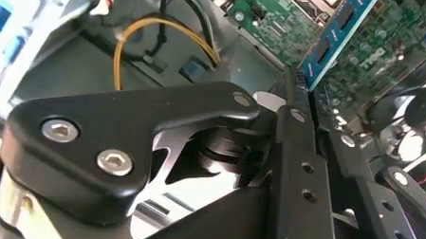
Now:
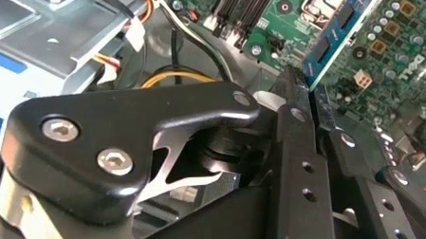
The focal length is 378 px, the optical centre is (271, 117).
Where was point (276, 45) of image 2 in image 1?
[258, 14]
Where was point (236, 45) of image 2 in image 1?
[222, 7]
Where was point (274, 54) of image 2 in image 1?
[255, 22]
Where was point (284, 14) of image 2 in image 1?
out of view
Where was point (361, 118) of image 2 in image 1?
hidden
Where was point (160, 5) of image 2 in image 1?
out of view
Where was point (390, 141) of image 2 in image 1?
[343, 122]
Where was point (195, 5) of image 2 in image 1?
out of view
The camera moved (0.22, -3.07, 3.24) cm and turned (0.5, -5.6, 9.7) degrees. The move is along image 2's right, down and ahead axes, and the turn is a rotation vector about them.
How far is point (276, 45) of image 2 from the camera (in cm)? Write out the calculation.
Match in image 1: (258, 14)
Lens distortion: small
With the camera's turn undone = (258, 14) rotated by (-0.5, 5.6, -9.7) degrees = (278, 18)
Shift in y = 18 − 45 = -27 px
Pixels from centre = 18 − 117 = -99 px
Depth = (focal length × move down − pixels from centre × move ahead) / shift = (378 × (-3.07) − (-99) × 3.24) / (-27) = (-1160.46 − (-320.76)) / (-27) = -839.7 / (-27) = 31.1 cm
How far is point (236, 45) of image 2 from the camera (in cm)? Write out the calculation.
Match in image 1: (222, 7)
Lens distortion: small
With the camera's turn undone = (222, 7) rotated by (-0.5, 5.6, -9.7) degrees = (242, 18)
Shift in y = 18 − 45 = -27 px
Pixels from centre = 18 − 117 = -99 px
Depth = (focal length × move down − pixels from centre × move ahead) / shift = (378 × (-3.07) − (-99) × 3.24) / (-27) = (-1160.46 − (-320.76)) / (-27) = -839.7 / (-27) = 31.1 cm
